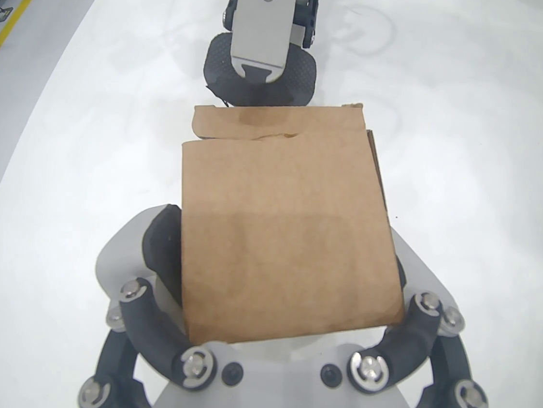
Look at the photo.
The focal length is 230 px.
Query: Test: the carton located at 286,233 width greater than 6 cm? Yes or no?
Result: Yes
